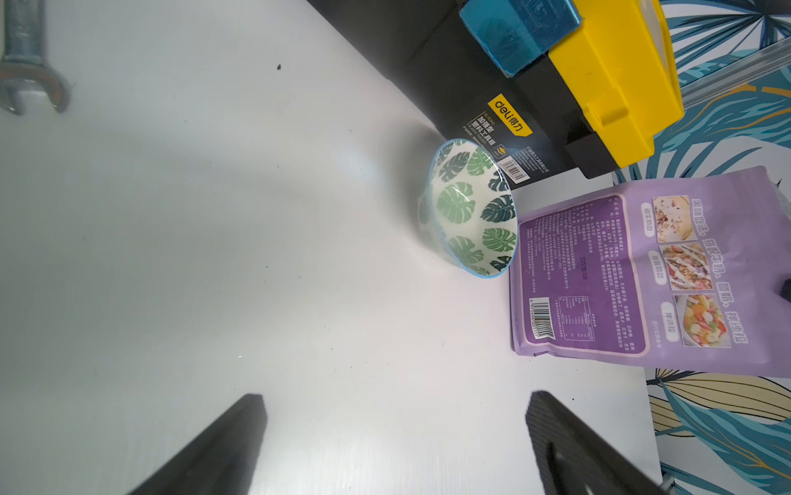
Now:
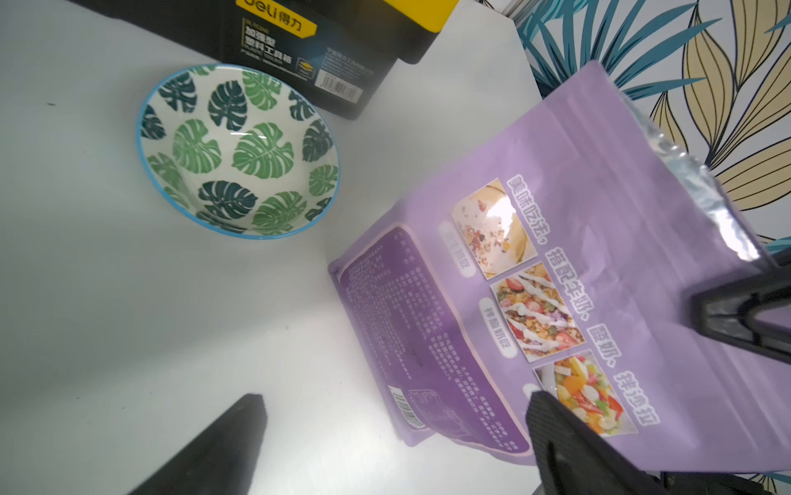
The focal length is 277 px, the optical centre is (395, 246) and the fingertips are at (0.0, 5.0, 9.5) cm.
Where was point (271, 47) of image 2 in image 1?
[486, 132]
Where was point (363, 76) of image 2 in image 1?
[538, 170]
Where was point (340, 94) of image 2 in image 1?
[510, 174]
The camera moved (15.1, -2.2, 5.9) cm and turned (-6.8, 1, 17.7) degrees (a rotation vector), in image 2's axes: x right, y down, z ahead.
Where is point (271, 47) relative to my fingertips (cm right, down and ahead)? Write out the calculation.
Same point in image 1: (486, 132)
Lens distortion: small
Without the rotation = (486, 132) rotated by (6.8, -1, -17.7) degrees = (440, 69)
Shift in x = 440 - 271 = 169 px
Pixels from centre = 440 - 395 = 45 px
Depth = (focal length · move right - pixels from centre · move ahead) / shift = (277 · 15.1 - 45 · 5.9) / 169 = (4182.7 - 265.5) / 169 = 3917.2 / 169 = 23.2 cm
Right of the camera ≈ -10.3 cm
Down from the camera ≈ -15.6 cm
Offset = (right, down, depth) - fingertips = (-10.3, -15.6, 23.2) - (0.0, 5.0, 9.5) = (-10.3, -20.6, 13.7) cm
Between the fingers? no
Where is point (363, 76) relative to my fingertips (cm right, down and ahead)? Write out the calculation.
Same point in image 1: (538, 170)
Lens distortion: small
Without the rotation = (538, 170) rotated by (6.8, -1, -17.7) degrees = (503, 93)
Shift in x = 503 - 363 = 140 px
Pixels from centre = 503 - 395 = 108 px
Depth = (focal length · move right - pixels from centre · move ahead) / shift = (277 · 15.1 - 108 · 5.9) / 140 = (4182.7 - 637.2) / 140 = 3545.5 / 140 = 25.3 cm
Right of the camera ≈ -2.9 cm
Down from the camera ≈ -14.5 cm
Offset = (right, down, depth) - fingertips = (-2.9, -14.5, 25.3) - (0.0, 5.0, 9.5) = (-2.9, -19.5, 15.8) cm
Between the fingers? no
